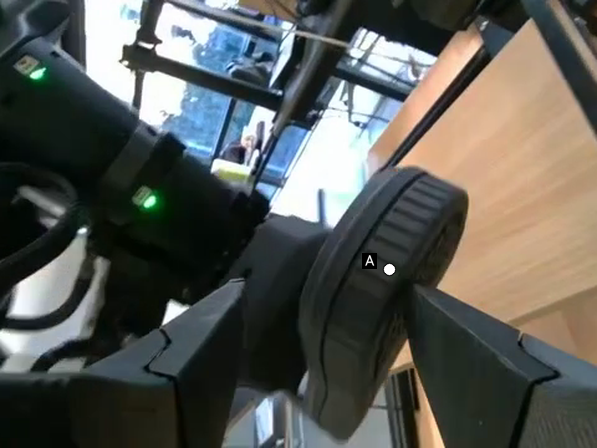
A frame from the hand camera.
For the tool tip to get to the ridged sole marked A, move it 0.7 inches right, 0.2 inches up and 0.2 inches forward.
